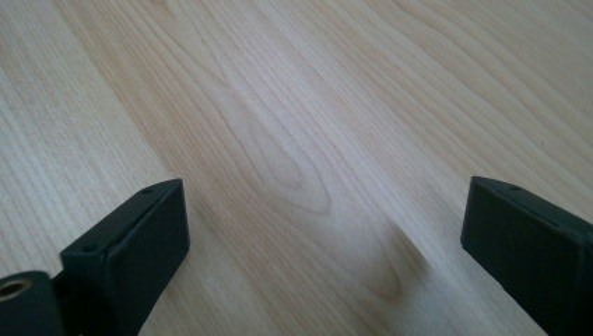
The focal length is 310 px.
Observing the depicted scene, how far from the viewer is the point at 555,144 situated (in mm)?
139

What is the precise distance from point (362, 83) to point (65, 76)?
12.2 cm

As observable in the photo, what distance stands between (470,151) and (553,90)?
7.0 centimetres

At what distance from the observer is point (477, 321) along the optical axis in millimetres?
102

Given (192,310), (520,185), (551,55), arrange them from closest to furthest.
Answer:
(192,310), (520,185), (551,55)

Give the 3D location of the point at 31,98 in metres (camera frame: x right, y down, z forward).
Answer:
(-0.098, -0.025, 0.111)

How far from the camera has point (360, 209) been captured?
11.2 centimetres

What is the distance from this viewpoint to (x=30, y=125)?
10.7 centimetres

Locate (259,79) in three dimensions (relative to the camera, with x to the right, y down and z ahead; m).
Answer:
(-0.016, -0.038, 0.130)

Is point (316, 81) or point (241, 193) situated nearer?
point (241, 193)

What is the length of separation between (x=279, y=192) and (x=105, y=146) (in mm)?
64

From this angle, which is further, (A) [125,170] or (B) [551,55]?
(B) [551,55]

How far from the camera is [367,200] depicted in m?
0.114

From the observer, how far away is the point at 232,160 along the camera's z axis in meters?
0.112

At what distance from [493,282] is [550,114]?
94 mm

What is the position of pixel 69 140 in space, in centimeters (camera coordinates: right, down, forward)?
(-8.0, -1.0, 10.7)

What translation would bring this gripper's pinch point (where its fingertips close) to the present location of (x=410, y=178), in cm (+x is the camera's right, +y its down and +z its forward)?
(3.7, -0.2, 0.8)

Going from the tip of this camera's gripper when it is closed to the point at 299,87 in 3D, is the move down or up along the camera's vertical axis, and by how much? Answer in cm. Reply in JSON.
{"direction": "up", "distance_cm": 4.1}

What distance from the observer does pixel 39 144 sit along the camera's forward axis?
0.105m

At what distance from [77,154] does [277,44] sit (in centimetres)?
9.2

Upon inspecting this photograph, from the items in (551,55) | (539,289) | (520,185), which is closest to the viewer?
(539,289)

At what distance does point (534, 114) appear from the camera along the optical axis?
0.478 feet

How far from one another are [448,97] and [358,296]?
100mm

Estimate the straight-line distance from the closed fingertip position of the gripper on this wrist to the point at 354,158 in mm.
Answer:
19

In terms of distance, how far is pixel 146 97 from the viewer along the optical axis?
0.118 meters

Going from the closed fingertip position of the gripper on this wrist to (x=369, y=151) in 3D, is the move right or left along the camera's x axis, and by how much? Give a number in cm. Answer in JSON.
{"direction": "right", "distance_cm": 2.1}

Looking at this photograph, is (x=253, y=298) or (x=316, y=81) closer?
(x=253, y=298)
